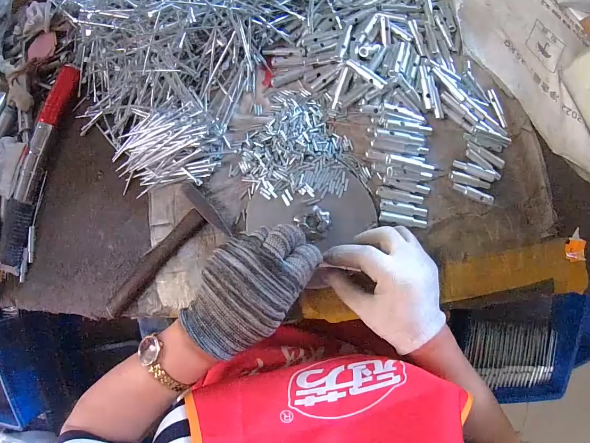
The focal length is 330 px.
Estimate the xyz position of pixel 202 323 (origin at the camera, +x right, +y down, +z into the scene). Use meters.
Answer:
(-0.075, 0.082, 0.250)

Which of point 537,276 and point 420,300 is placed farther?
point 537,276

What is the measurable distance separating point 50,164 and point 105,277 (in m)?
0.182

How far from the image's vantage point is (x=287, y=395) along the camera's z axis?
241mm

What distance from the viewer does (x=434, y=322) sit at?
267 millimetres

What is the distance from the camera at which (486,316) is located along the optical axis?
1.714 ft

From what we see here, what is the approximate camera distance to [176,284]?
1.075 ft

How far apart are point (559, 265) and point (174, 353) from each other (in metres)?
0.432

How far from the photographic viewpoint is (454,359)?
10.81 inches

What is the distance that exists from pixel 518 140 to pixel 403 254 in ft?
0.742

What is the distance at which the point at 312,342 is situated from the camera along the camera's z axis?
0.360 m

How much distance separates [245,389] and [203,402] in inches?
1.50

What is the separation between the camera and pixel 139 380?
0.237 meters

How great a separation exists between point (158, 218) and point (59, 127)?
21.6 centimetres

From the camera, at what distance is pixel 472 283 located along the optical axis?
1.018ft

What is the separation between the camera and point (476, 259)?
1.023 ft

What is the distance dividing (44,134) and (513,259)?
593 mm

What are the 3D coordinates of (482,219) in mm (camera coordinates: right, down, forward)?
(203, -5, 314)

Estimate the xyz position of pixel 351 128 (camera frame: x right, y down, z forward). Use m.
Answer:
(0.060, -0.100, 0.339)
